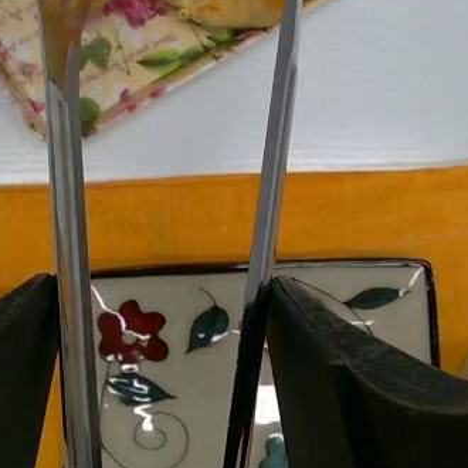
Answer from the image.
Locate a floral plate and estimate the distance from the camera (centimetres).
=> (x=169, y=440), 31.6 cm
